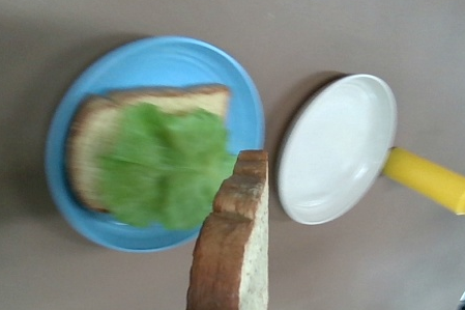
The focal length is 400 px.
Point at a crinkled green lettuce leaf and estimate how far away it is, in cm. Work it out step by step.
Location: (167, 163)
Endpoints: (160, 223), (171, 114)
Apparent size = √((171 − 160)² + (223 − 114)²) = 110 px
Actual size ≈ 10.1 cm
Distance = focal length × actual size / apparent size = 400 × 10.1 / 110 = 36.7 cm
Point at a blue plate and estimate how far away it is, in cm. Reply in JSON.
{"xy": [161, 61], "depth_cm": 33.0}
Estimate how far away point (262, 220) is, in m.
0.17
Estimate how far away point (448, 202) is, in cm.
55.6
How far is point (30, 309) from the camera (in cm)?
37.5
